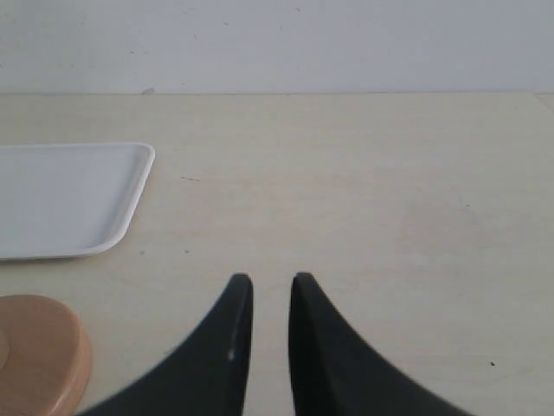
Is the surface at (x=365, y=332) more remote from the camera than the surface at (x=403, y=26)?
no

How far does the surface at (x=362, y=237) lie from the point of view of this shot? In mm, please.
392

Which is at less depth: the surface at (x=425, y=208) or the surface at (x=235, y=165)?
surface at (x=425, y=208)

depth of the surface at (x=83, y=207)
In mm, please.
438

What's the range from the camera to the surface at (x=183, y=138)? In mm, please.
560

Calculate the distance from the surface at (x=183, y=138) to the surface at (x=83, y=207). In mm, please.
167

